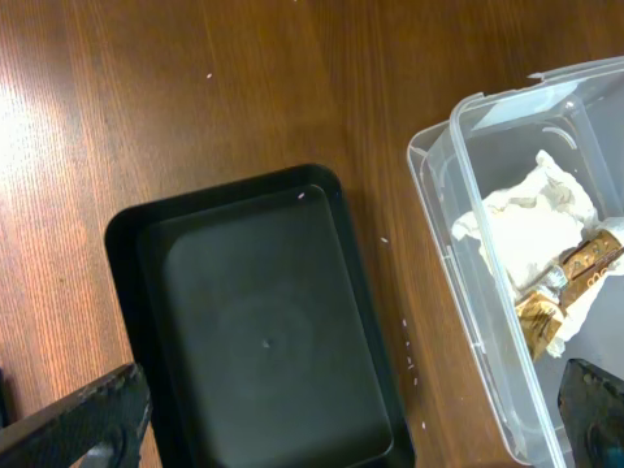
fingertip distance (the flat black tray at (267, 351)) - 288 millimetres
the wrappers at (553, 247) left or right of hand - right
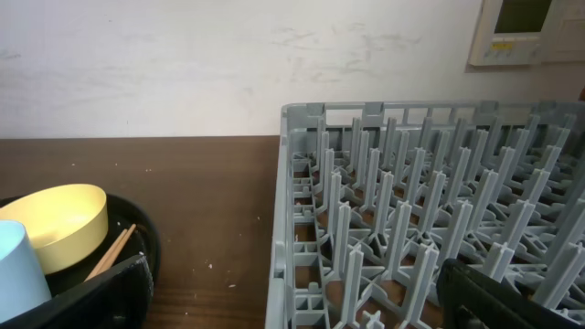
fingertip distance (the yellow bowl at (55, 224)) - 399 millimetres
